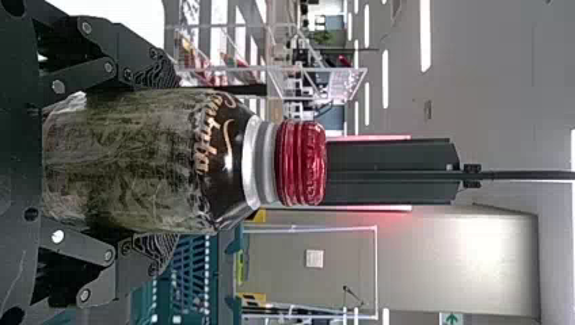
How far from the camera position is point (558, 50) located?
79.74 inches

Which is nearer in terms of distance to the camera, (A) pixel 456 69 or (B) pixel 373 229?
(B) pixel 373 229

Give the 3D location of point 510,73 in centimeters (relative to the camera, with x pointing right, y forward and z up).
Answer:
(188.8, 246.2, 74.3)

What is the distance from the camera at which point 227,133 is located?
0.124 metres

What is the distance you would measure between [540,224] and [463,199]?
846 mm

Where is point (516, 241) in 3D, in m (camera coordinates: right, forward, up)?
(1.604, 2.042, -0.566)

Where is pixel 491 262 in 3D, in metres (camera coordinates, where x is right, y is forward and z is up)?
(1.435, 2.045, -0.710)

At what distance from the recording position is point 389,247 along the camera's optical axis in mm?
2135

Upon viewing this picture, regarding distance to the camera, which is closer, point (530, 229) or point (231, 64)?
point (231, 64)

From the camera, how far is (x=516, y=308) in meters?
2.009

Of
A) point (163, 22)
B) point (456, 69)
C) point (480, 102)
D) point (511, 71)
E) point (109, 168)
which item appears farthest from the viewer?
point (456, 69)

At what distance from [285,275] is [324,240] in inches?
15.79

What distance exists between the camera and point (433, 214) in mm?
2133

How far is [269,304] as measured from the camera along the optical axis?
2164 mm

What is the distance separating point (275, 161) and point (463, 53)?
3832 mm

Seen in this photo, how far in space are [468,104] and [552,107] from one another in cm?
102.5

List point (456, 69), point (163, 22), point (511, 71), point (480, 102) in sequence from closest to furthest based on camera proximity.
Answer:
1. point (163, 22)
2. point (511, 71)
3. point (480, 102)
4. point (456, 69)

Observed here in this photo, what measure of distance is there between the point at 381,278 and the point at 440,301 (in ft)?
1.401

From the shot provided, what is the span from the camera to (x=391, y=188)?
146.6 cm

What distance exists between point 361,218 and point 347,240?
0.190m

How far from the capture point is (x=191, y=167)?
0.116 meters

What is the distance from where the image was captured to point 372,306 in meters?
2.115

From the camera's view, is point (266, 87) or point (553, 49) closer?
point (266, 87)
